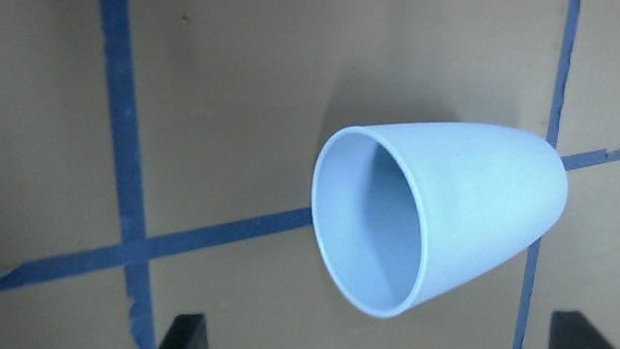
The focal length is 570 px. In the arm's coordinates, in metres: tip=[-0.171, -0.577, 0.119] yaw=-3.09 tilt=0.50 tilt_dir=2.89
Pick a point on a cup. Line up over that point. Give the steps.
Cup: at (428, 204)
Where the gripper would land: (250, 196)
Offset right in the picture ≈ 0.045 m
Offset up in the picture ≈ 0.014 m
Picture right, in the arm's axes = (cos(yaw), sin(yaw)) = (cos(-3.09), sin(-3.09)) = (-0.999, -0.052)
Picture up, in the arm's axes = (-sin(yaw), cos(yaw)) = (0.052, -0.999)
Move = offset right × picture right + offset up × picture up = 0.045 × (-0.999, -0.052) + 0.014 × (0.052, -0.999) = (-0.044, -0.016) m
New position = tip + move = (-0.171, -0.577) + (-0.044, -0.016) = (-0.215, -0.593) m
Distance to move = √((-0.044)² + (-0.016)²) = 0.047 m
Lined up to begin with (within 0.02 m)? 0.047 ≥ 0.02, so no
